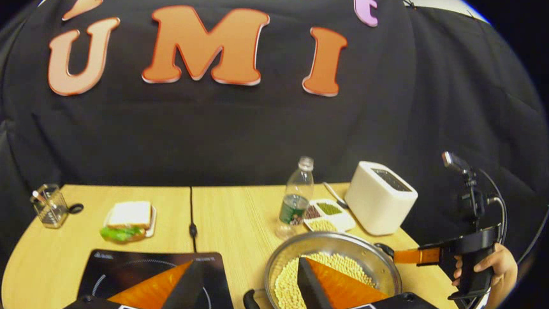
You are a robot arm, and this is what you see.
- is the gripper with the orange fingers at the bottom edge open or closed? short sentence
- The gripper is open.
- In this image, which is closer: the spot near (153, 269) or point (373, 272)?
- the spot near (153, 269)
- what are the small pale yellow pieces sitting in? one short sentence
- They are in the metal pan.
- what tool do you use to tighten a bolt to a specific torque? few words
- A torque wrench
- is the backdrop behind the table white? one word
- No
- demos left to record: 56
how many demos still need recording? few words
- 56 demos
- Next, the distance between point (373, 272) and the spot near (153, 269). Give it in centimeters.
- 44.3 centimetres
